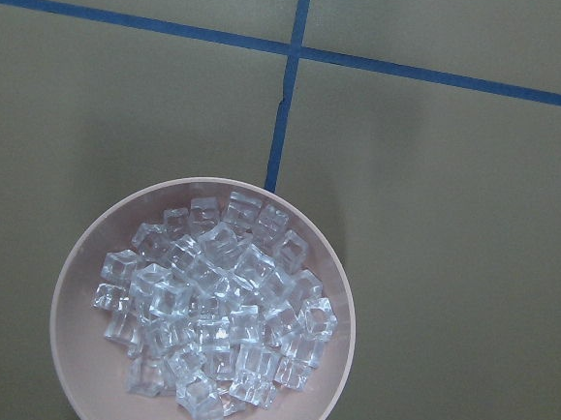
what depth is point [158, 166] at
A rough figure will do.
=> Approx. 391 mm.
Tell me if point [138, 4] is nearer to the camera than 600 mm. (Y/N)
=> Y.
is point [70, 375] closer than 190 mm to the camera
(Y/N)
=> N.
